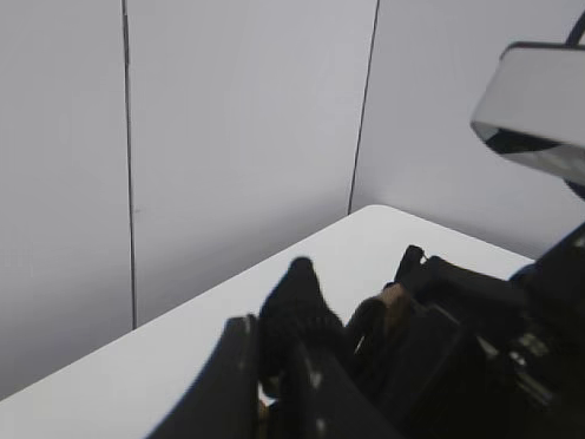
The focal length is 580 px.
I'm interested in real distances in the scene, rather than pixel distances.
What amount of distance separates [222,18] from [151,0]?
104 mm

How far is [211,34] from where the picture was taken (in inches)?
25.78

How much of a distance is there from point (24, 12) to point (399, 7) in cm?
58.1

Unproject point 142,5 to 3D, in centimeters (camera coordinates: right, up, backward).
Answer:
(-15.0, 21.3, -56.8)

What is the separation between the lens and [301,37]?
783mm

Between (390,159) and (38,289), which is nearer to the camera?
(38,289)

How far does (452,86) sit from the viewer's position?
865 mm

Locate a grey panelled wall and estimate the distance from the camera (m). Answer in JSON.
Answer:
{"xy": [235, 82], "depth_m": 0.711}

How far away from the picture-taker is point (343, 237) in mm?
827

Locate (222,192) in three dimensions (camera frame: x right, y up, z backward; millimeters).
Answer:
(-93, 35, -763)

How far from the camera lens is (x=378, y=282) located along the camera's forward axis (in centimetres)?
71.6

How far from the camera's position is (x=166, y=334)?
0.55 m

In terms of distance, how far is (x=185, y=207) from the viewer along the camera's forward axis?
71.8 centimetres

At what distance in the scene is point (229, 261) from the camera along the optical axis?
83.0 cm

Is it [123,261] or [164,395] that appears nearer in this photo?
[164,395]

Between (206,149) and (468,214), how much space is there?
1.417 feet

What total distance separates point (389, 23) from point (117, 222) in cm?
53.3

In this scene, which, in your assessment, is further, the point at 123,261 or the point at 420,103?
the point at 420,103
